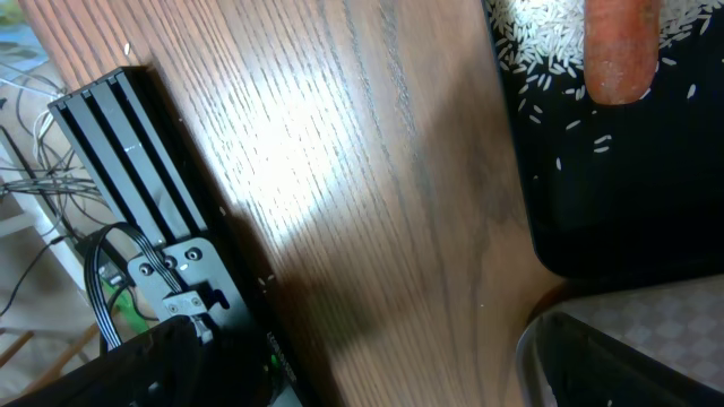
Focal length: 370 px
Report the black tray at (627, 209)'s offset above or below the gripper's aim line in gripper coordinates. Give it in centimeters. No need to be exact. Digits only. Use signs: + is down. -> 2
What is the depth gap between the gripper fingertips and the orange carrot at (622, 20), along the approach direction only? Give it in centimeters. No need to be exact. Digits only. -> 10
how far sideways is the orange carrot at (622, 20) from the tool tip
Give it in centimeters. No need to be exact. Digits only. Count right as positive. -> 11
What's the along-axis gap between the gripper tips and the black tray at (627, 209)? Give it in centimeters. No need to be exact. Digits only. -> 11
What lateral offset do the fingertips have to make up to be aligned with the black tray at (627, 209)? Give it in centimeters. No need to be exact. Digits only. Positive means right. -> 15
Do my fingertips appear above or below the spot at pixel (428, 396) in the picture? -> above
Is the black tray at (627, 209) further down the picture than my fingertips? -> no
